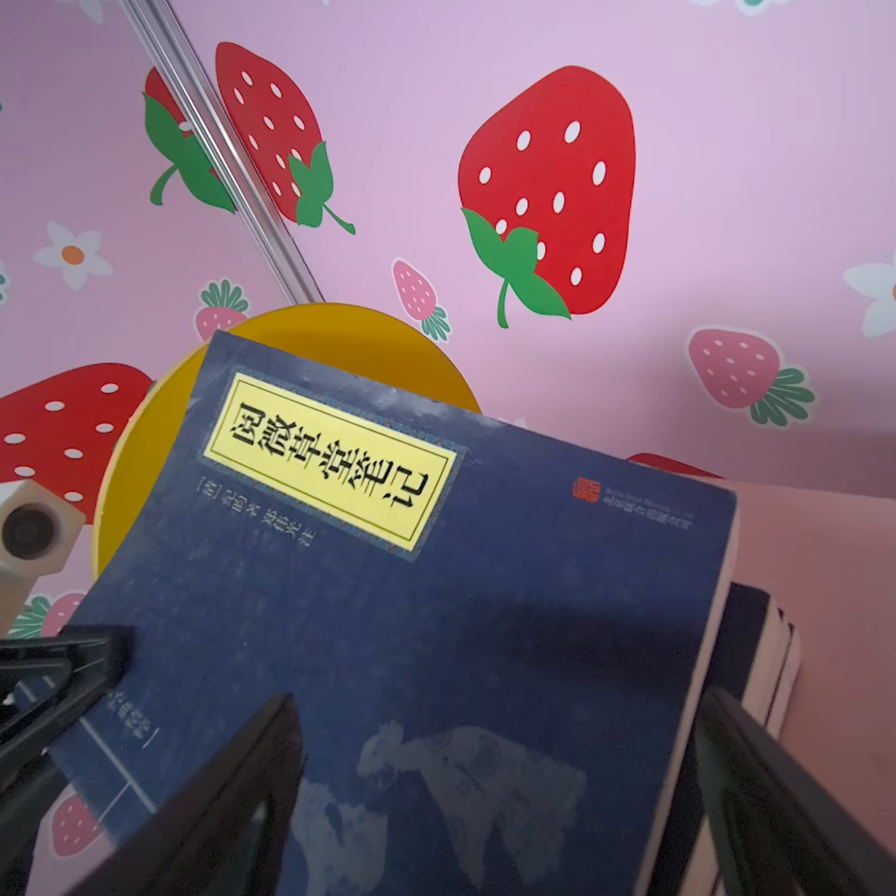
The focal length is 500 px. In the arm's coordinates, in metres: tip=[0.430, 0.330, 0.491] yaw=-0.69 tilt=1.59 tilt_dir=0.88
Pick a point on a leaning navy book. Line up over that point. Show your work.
Leaning navy book: pixel (410, 620)
Going straight down, the gripper lands at: (529, 792)
Gap right in the picture ≈ -0.024 m
Gap up in the picture ≈ 0.036 m
Picture right, in the arm's axes = (cos(yaw), sin(yaw)) = (cos(-0.69), sin(-0.69)) = (0.771, -0.637)
Picture up, in the arm's axes = (-sin(yaw), cos(yaw)) = (0.637, 0.771)
Move = gap right * picture right + gap up * picture up = -0.024 * (0.771, -0.637) + 0.036 * (0.637, 0.771) = (0.004, 0.043) m
New position = tip + move = (0.430, 0.330) + (0.004, 0.043) = (0.434, 0.373) m
Distance to move = sqrt(0.004^2 + 0.043^2) = 0.043 m
Lined up before moving (within 0.02 m)? 0.043 >= 0.02, so no
